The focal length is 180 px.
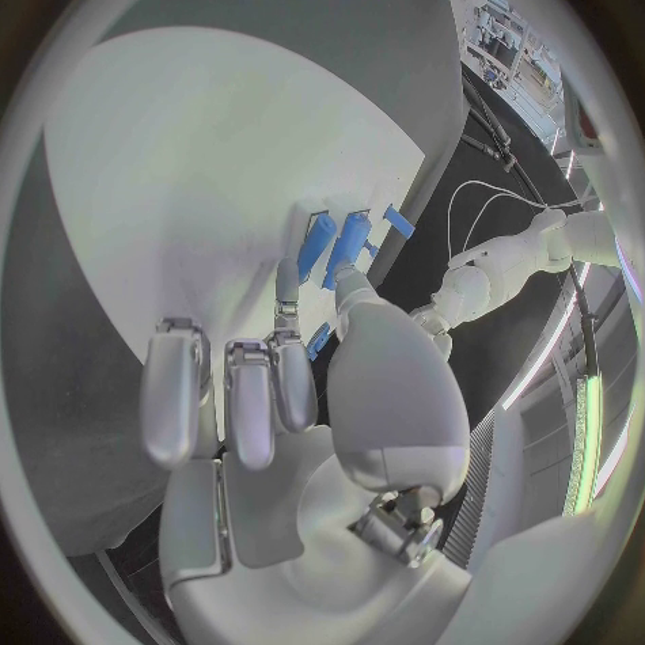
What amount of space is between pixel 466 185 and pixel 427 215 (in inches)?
7.11

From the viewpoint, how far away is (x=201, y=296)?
3.40 inches

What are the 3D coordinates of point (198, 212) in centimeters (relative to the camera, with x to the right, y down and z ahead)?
(-5.0, -3.6, 6.0)

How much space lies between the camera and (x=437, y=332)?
34.2 centimetres

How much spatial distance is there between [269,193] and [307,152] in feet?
0.09

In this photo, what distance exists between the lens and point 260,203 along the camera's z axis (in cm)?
8.2

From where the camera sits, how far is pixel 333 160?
0.333 feet

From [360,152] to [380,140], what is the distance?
0.099 feet

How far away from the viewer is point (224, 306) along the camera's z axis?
0.11m

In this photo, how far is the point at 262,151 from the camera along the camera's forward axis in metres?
0.07

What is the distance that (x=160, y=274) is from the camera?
5.9 centimetres

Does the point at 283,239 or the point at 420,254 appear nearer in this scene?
the point at 283,239

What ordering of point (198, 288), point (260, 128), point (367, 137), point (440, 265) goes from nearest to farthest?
point (260, 128), point (198, 288), point (367, 137), point (440, 265)

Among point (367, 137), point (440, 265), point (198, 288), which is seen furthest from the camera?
point (440, 265)

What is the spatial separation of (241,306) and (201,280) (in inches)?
1.65

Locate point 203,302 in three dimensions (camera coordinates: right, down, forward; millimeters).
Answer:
(-67, -9, 90)

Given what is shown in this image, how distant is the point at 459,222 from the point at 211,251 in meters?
0.77

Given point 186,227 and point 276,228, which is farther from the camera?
point 276,228

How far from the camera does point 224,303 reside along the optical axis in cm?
10.6

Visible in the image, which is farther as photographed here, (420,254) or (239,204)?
(420,254)

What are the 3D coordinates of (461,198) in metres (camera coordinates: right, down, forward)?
(0.502, -0.354, 0.494)

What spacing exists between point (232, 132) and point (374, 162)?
132mm

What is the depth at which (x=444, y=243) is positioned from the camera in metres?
0.59
